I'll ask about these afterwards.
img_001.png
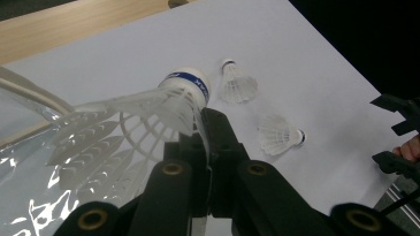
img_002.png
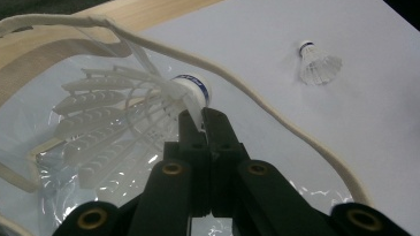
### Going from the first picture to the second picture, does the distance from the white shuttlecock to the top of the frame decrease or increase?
Decrease

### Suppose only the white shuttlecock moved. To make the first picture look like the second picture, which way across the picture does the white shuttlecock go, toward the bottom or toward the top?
Toward the top

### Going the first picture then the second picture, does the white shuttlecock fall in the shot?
No

